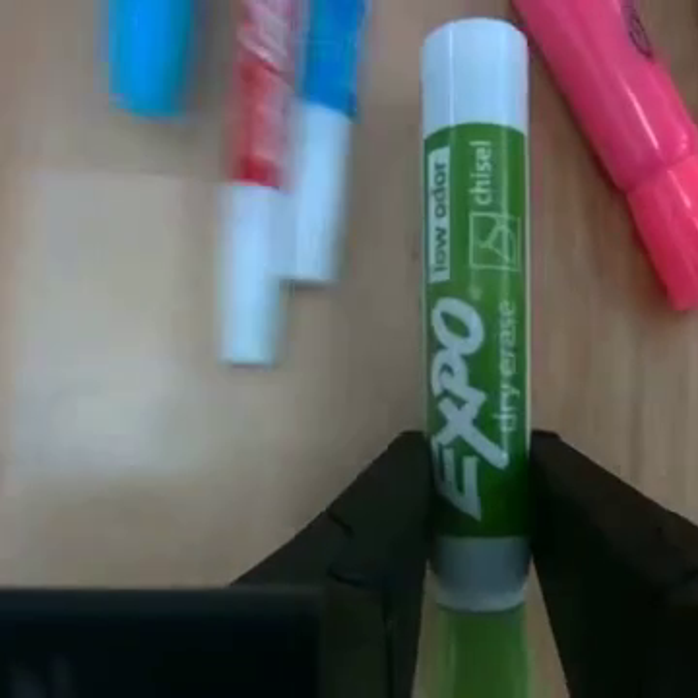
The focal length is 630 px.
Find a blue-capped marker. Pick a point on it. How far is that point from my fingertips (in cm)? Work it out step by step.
Where the fingertips would meet: pixel (481, 464), depth ≈ 11.0 cm
Blue-capped marker: pixel (140, 94), depth ≈ 9.9 cm
Ahead = object depth − fingertip depth = 9.9 − 11.0 = -1.1 cm
Right of the fingertips ≈ -5.5 cm
Down from the fingertips ≈ -6.1 cm
Distance = √(ahead² + right² + down²) = √((-1.1)² + (-5.5)² + (-6.1)²) = 8.3 cm
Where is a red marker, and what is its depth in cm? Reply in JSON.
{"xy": [253, 222], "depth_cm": 10.3}
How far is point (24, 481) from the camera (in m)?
0.103
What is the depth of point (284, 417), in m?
0.109
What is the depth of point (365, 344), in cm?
11.2
